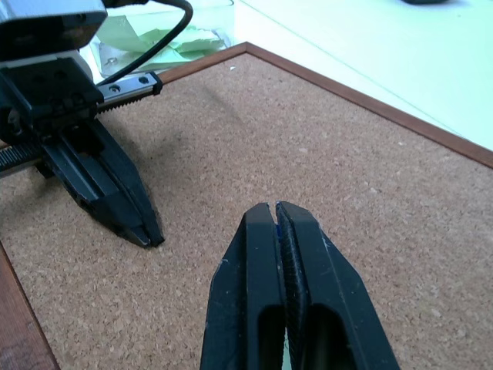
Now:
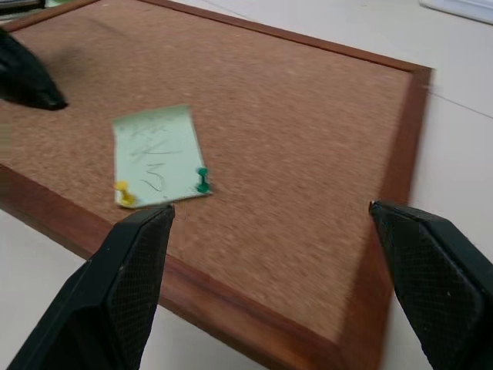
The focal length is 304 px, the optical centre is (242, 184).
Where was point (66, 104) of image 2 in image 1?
[161, 241]
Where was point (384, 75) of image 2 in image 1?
out of view
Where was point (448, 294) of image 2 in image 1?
on the gripper
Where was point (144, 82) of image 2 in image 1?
hidden
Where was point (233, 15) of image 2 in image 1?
[389, 98]
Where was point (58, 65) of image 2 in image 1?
[163, 161]
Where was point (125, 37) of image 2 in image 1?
[250, 123]
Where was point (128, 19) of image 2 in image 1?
[256, 93]
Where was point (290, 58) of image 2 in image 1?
[486, 205]
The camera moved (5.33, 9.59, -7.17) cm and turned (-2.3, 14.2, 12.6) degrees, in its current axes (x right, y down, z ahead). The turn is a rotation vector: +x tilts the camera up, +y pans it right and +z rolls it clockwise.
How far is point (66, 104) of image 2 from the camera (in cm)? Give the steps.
In image 1: (161, 241)
Lens distortion: small
Without the rotation = (161, 241) rotated by (2.3, -14.2, -12.6) degrees = (90, 260)
Shift in y = 260 - 104 = 156 px
Pixels from centre = 260 - 184 = 76 px
Depth = (focal length * move down - pixels from centre * move ahead) / shift = (304 * 9.59 - 76 * (-7.17)) / 156 = (2915.36 - (-544.92)) / 156 = 3460.28 / 156 = 22.2 cm
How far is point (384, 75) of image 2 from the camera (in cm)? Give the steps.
In image 1: out of view, so can't triangulate
Depth: about 27.3 cm
